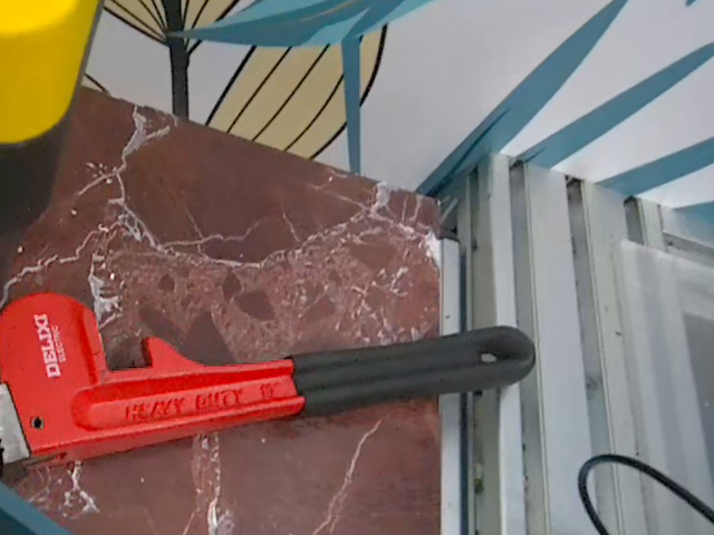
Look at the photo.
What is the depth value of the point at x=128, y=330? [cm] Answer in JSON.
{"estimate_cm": 28.3}
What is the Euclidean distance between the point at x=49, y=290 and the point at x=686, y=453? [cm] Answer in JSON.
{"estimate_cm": 26.9}
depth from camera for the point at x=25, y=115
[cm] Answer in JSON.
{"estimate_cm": 14.1}
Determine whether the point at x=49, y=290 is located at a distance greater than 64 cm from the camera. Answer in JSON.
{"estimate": false}
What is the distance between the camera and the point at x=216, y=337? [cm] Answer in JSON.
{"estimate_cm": 30.0}
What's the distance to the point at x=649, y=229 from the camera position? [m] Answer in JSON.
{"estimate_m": 0.449}
